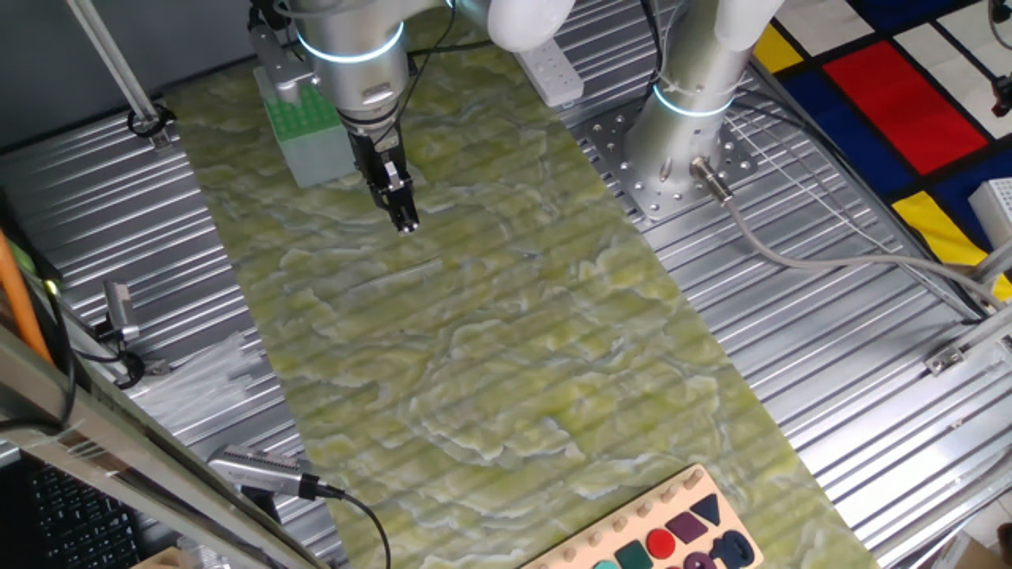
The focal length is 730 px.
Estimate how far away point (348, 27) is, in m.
0.645
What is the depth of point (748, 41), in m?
0.967
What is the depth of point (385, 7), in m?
0.651
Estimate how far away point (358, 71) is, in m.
0.696
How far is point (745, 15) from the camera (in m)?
0.901
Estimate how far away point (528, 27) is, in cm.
63.3
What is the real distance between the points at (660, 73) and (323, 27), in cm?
57.8
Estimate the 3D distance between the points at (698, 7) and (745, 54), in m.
0.108
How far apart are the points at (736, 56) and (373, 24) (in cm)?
54.4
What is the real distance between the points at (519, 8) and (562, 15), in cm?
6.0
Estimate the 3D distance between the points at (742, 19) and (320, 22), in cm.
53.9
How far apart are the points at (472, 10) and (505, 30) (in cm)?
3.8
